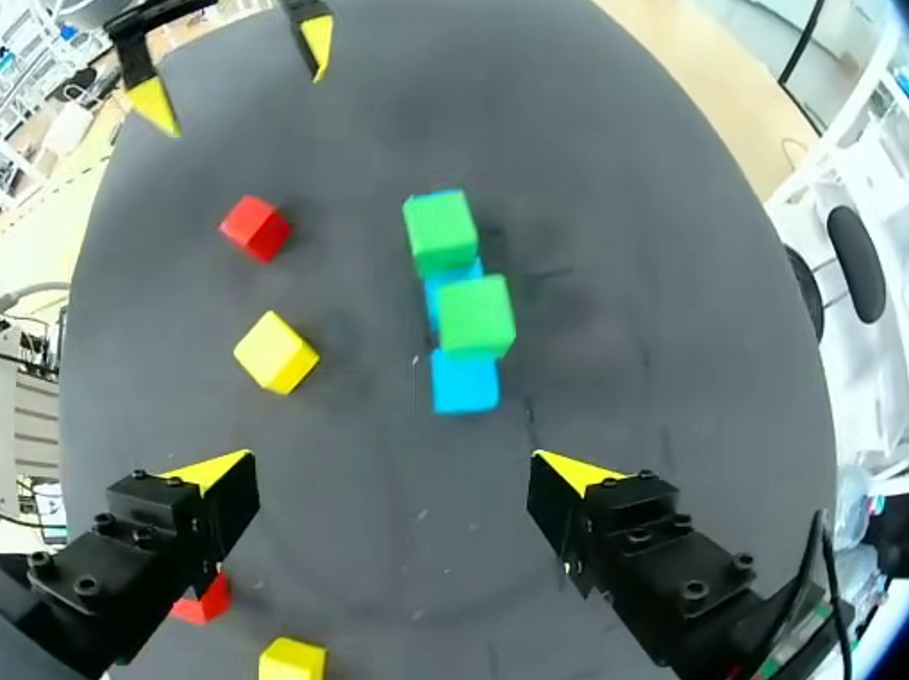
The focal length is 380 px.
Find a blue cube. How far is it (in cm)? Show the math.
Pixel: (463, 386)
Endpoints: (433, 381), (497, 381)
Size in the image = 497 - 433 = 64 px
True size ~ 3.1 cm
Distance = focal length * true size / size in the image = 380 * 3.1 / 64 = 18.4 cm
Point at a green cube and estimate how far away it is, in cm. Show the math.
Pixel: (440, 222)
Endpoints: (432, 196), (451, 270)
Size in the image = sqrt((451 - 432)**2 + (270 - 196)**2) = 76 px
True size ~ 3.8 cm
Distance = focal length * true size / size in the image = 380 * 3.8 / 76 = 19.0 cm
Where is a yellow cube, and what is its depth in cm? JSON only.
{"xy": [274, 354], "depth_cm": 18.9}
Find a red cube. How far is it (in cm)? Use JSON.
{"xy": [254, 225], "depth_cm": 22.0}
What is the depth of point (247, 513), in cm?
9.2
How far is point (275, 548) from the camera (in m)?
0.183
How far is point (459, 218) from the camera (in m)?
0.172
